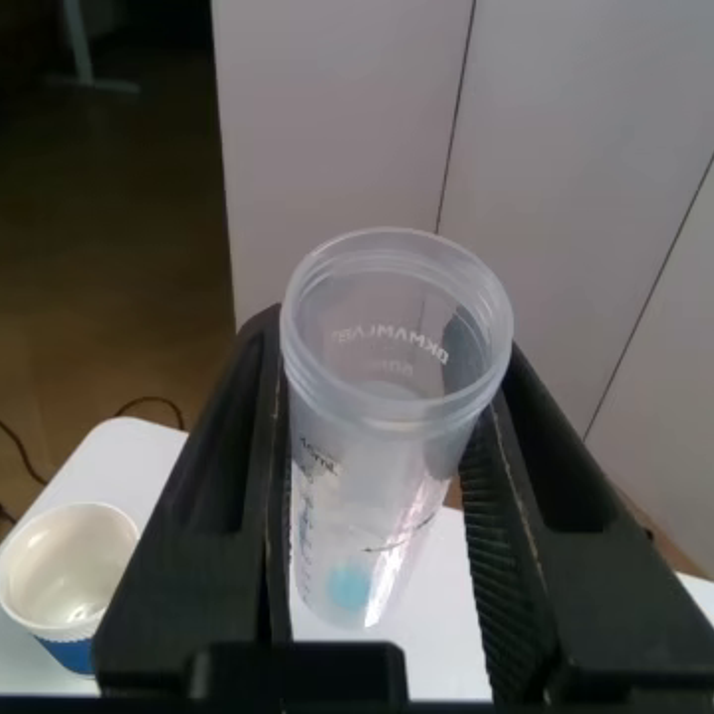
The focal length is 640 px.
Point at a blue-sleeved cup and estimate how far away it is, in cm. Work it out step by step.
Pixel: (68, 552)
Edges: (37, 639), (84, 502)
Size in the image = √((84 − 37)² + (639 − 502)²) = 145 px
Actual size ≈ 7.8 cm
Distance = focal length × actual size / size in the image = 640 × 7.8 / 145 = 34.4 cm
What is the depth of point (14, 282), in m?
2.014
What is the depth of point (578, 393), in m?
1.317
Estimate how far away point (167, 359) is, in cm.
174.9
